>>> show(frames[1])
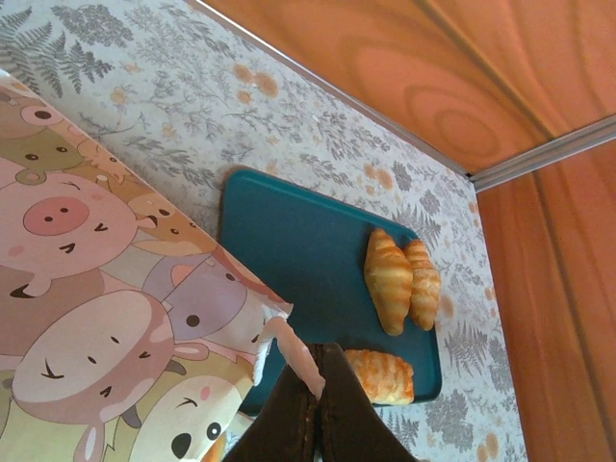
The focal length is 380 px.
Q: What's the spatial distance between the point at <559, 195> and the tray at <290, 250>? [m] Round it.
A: Measured point to point, the point at <559, 195> and the tray at <290, 250> are 0.68 m apart.
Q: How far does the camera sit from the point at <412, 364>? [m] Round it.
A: Measured from the camera, the point at <412, 364> is 0.55 m away.
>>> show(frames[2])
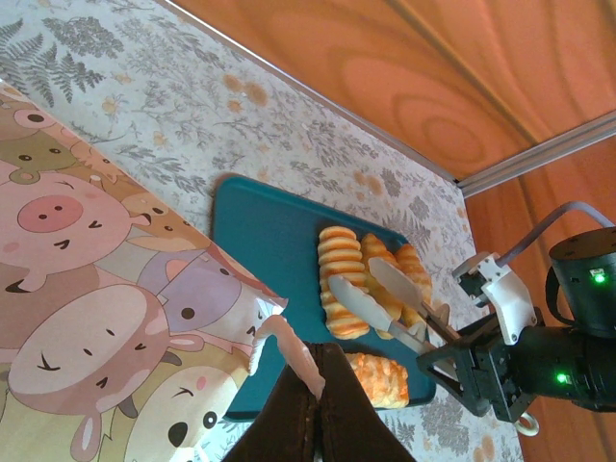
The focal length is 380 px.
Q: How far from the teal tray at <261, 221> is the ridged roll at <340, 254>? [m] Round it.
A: From the ridged roll at <340, 254> to the teal tray at <261, 221> it is 0.11 m.
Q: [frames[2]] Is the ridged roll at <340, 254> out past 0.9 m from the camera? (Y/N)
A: N
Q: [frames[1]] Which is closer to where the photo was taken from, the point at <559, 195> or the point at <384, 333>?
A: Of the point at <559, 195> and the point at <384, 333>, the one in front from the camera's view is the point at <384, 333>.
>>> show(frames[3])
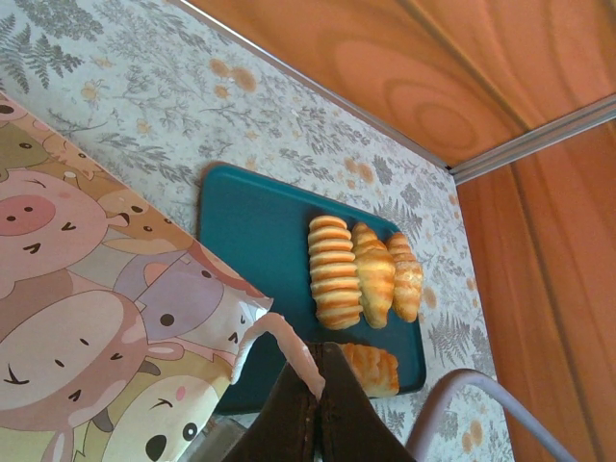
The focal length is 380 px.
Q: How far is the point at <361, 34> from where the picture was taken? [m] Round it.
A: Along the camera's viewing axis, the point at <361, 34> is 0.60 m out.
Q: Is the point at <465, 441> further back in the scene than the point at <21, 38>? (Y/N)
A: Y
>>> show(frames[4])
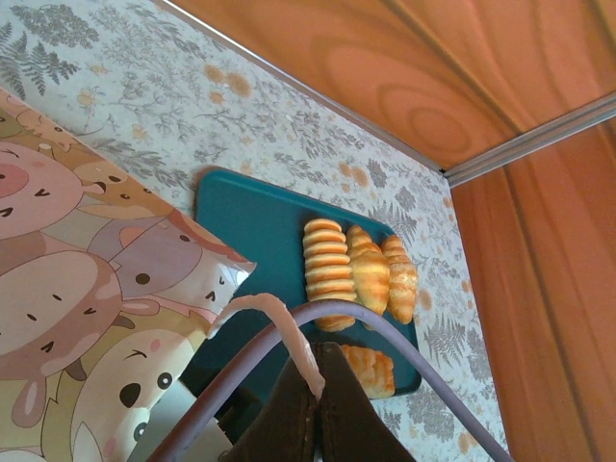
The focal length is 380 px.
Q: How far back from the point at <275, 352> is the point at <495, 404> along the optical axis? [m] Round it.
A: The additional distance from the camera to the point at <495, 404>, beyond the point at <275, 352>, is 0.30 m.
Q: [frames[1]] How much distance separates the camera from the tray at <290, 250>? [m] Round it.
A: Relative to the camera, the tray at <290, 250> sits at a depth of 0.47 m.
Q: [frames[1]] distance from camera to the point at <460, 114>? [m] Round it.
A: The point at <460, 114> appears at a camera distance of 0.77 m.
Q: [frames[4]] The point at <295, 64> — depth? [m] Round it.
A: The point at <295, 64> lies at roughly 0.65 m from the camera.
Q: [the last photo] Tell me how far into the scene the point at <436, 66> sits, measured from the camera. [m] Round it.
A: The depth at the point at <436, 66> is 0.68 m.
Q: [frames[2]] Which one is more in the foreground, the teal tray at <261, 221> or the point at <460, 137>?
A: Between the teal tray at <261, 221> and the point at <460, 137>, the one closer to the camera is the teal tray at <261, 221>.
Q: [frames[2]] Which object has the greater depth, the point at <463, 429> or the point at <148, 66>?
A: As for the point at <463, 429> and the point at <148, 66>, the farther away is the point at <463, 429>.
